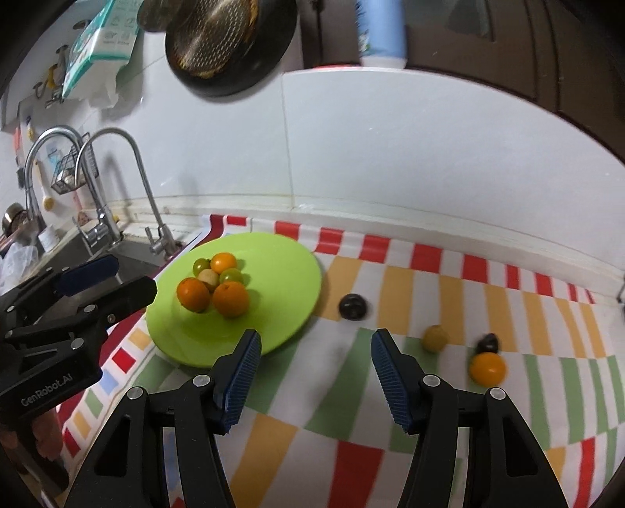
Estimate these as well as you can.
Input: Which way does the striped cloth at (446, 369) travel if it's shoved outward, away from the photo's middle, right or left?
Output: right
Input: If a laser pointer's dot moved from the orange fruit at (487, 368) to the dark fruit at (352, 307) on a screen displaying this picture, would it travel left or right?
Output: left
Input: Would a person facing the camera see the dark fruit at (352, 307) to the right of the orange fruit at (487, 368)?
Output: yes
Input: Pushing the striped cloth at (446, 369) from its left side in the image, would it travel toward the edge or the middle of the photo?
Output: the edge
